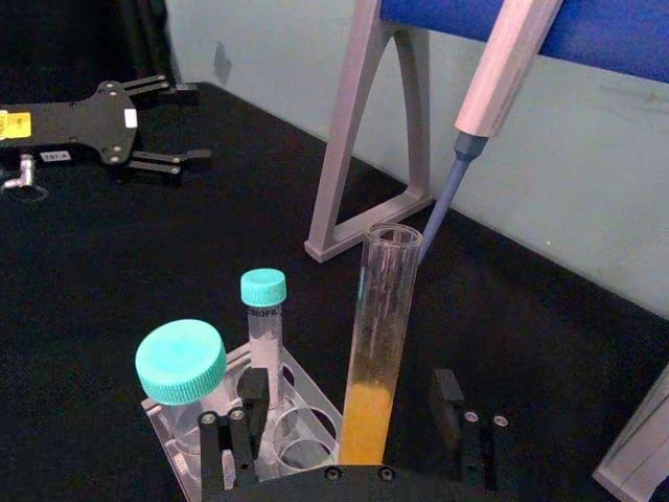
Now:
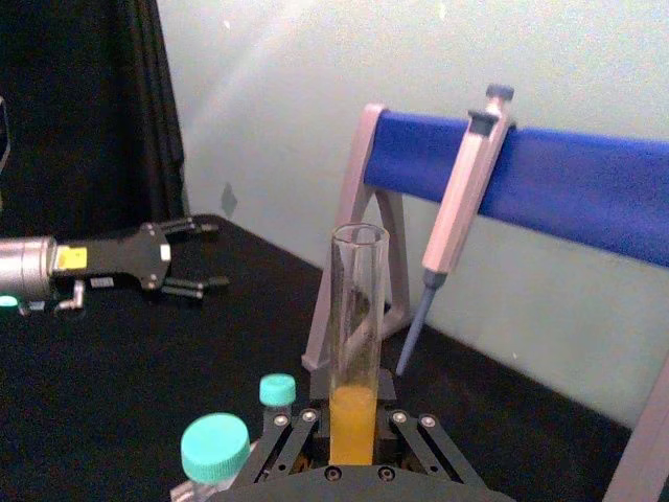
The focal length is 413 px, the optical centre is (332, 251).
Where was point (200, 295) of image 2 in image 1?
[176, 171]
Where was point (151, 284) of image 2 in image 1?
[114, 158]
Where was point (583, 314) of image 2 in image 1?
[647, 194]
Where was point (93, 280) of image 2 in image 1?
[43, 153]
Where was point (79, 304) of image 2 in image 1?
[29, 182]
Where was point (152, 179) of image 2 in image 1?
[132, 39]
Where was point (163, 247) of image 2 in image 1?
[128, 112]
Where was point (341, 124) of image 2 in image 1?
out of view
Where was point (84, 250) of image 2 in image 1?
[27, 115]
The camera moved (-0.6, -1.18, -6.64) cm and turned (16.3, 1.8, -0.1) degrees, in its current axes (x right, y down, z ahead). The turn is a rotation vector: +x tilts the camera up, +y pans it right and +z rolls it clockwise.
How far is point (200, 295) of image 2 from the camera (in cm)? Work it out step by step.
Match in image 1: (176, 171)
Lens distortion: small
Without the rotation = (176, 171) rotated by (-16.3, -1.8, 0.1) degrees = (163, 289)
Shift in x = 163 - 200 = -37 px
Pixels from centre = 163 - 332 = -169 px
Depth = (focal length × move right - pixels from centre × move ahead) / shift = (413 × (-0.6) - (-169) × (-6.64)) / (-37) = (-247.8 - 1122.16) / (-37) = -1369.96 / (-37) = 37.0 cm
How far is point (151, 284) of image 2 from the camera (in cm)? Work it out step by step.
Match in image 1: (114, 158)
Lens distortion: small
Without the rotation = (114, 158) rotated by (-16.3, -1.8, 0.1) degrees = (102, 276)
Shift in x = 102 - 151 = -49 px
Pixels from centre = 102 - 332 = -230 px
Depth = (focal length × move right - pixels from centre × move ahead) / shift = (413 × (-0.6) - (-230) × (-6.64)) / (-49) = (-247.8 - 1527.2) / (-49) = -1775 / (-49) = 36.2 cm
